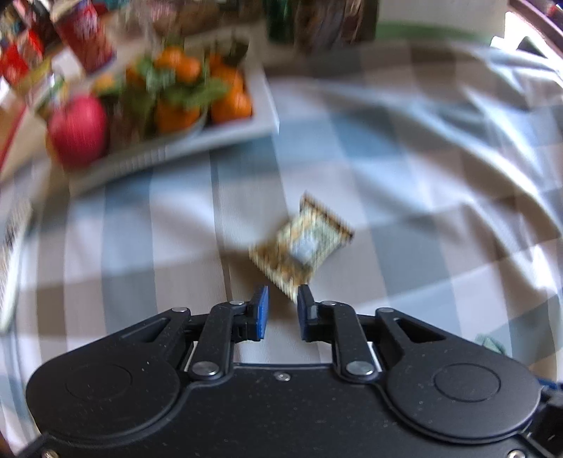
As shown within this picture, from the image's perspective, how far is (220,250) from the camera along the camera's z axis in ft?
0.696

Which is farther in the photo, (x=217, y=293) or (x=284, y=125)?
(x=284, y=125)

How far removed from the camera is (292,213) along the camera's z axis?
22.1 centimetres

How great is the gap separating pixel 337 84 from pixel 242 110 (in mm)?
123

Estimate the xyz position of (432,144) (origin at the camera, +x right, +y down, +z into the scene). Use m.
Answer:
(0.155, -0.089, 0.233)

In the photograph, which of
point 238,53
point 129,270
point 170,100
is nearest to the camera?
point 170,100

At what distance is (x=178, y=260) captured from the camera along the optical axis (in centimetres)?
21.2

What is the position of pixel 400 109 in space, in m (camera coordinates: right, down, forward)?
(0.126, -0.130, 0.242)

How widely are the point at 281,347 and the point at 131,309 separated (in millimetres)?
137

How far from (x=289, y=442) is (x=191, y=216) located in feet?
0.688

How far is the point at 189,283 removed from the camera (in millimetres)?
205

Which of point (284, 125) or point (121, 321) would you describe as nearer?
point (121, 321)

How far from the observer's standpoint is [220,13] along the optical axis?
1.028 ft

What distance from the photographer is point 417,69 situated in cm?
24.8

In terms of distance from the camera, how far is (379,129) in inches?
9.65

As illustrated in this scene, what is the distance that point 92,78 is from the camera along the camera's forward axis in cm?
33.5

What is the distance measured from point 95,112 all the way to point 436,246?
337 mm

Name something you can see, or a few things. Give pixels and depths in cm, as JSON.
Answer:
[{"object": "wrapper", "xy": [303, 247], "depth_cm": 19.7}]
